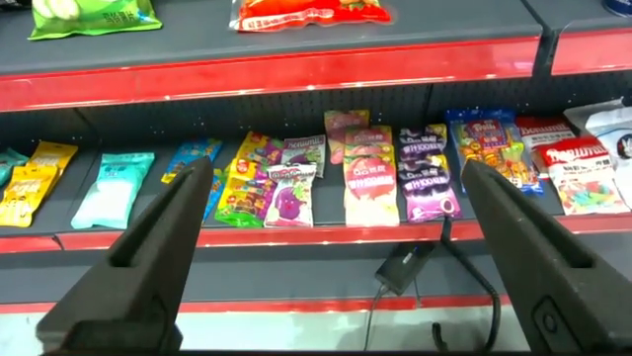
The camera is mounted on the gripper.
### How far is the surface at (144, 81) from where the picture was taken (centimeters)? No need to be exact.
37 centimeters.

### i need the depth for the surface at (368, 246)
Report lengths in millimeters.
1039 millimeters.

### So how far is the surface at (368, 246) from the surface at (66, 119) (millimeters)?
938 millimeters.

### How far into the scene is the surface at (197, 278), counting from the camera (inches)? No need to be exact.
40 inches.

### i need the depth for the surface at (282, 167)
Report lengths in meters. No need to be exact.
0.74 meters.

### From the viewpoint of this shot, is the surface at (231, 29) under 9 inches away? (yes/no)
No.

